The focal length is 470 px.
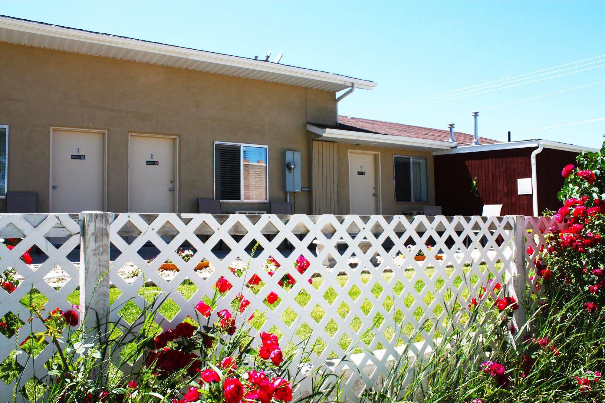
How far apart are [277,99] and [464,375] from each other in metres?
8.62

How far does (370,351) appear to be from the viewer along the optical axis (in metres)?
2.42

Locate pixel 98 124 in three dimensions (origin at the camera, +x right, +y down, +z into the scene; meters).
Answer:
(-3.71, -1.40, 8.46)

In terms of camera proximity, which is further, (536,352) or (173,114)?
(173,114)

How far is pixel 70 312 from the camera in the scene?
177cm

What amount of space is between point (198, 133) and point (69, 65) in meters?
2.56

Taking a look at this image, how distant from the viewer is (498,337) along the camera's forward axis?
9.88ft

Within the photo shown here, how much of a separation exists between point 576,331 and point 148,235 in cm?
297

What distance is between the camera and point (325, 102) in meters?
11.1

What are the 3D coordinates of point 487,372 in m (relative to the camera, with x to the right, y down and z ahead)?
(1.01, 0.94, 2.55)

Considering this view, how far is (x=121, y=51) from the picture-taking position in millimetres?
8445

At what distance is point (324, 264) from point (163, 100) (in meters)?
4.77

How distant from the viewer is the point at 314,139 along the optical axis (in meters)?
10.6

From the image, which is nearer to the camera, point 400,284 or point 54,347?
point 54,347

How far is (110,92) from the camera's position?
28.2 feet

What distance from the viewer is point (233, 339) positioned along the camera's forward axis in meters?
2.04

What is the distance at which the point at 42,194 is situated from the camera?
8031 mm

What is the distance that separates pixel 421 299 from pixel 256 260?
117cm

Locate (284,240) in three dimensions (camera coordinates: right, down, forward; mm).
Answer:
(-363, 811, 9641)

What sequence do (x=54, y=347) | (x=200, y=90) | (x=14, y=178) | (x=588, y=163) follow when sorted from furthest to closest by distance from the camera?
(x=200, y=90) > (x=14, y=178) > (x=588, y=163) > (x=54, y=347)

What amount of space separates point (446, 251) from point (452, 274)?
0.51ft

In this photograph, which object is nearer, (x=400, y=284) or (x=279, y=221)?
(x=279, y=221)

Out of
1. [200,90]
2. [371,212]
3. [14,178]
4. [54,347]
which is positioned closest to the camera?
[54,347]
